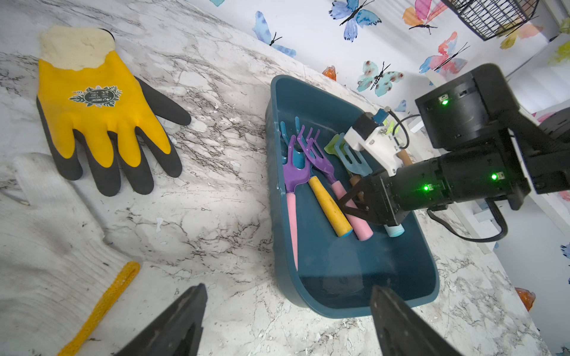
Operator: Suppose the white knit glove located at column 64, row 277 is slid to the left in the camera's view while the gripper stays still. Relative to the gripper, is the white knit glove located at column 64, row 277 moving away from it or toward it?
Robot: away from it
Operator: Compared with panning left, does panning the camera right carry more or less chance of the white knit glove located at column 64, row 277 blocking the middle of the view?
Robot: less
